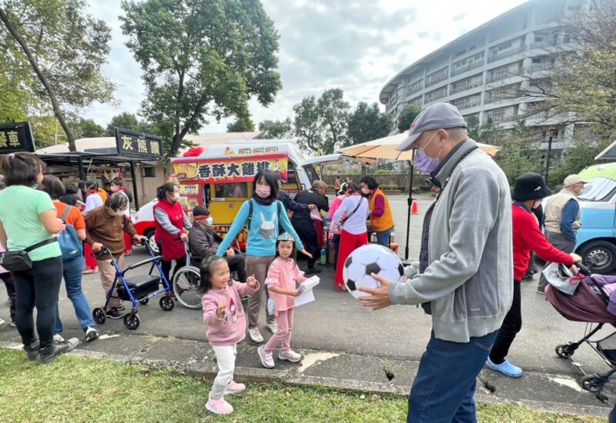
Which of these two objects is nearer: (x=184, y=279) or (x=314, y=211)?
(x=184, y=279)

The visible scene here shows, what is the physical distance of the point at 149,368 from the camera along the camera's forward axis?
2.80 meters

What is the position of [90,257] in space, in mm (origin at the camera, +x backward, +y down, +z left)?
(-6195, 986, 4684)

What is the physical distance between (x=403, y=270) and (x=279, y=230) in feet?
5.67

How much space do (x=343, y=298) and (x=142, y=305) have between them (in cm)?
317

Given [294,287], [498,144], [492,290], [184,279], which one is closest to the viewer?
[492,290]

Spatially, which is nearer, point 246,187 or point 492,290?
point 492,290

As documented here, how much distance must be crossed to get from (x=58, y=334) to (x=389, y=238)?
5277 millimetres

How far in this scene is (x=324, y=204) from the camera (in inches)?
234

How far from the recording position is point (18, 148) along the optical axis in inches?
329

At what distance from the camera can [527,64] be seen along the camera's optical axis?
32.7 meters

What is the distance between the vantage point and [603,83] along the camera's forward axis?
10961mm

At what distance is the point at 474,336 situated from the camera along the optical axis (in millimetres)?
1366

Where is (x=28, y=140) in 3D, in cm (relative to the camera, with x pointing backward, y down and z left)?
(-830, -205, 805)

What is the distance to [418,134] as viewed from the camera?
1523 mm

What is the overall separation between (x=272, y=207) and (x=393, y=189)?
77.2 ft

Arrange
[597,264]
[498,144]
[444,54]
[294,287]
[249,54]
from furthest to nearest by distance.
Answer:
[444,54], [498,144], [249,54], [597,264], [294,287]

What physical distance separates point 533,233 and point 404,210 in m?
13.1

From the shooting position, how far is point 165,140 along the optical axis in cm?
1644

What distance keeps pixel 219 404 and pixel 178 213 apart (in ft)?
9.67

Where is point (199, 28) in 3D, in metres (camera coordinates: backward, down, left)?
(-14.86, -9.44, 5.63)

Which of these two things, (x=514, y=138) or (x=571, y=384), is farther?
(x=514, y=138)

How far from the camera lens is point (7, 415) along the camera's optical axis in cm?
227
